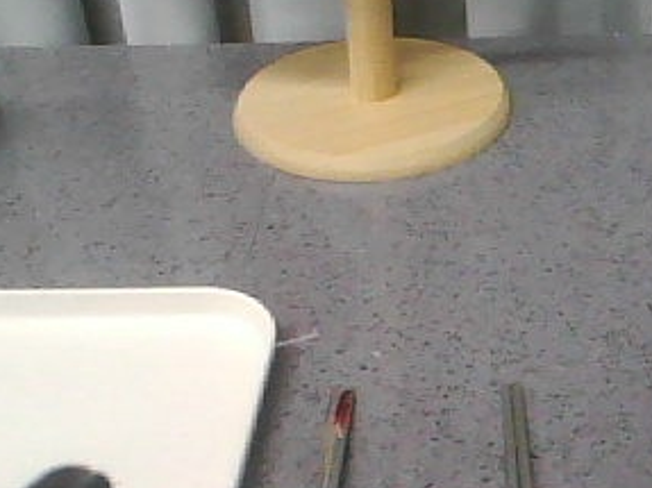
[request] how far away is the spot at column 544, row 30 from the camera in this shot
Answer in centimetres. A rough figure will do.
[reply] 68 centimetres
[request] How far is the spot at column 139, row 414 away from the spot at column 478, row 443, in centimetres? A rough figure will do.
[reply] 13 centimetres
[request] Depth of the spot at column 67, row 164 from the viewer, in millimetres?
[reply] 589 millimetres
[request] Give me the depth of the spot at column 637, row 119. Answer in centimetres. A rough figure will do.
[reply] 58 centimetres
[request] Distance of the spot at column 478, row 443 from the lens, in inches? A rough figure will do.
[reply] 15 inches
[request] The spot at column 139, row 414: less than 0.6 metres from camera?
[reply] yes
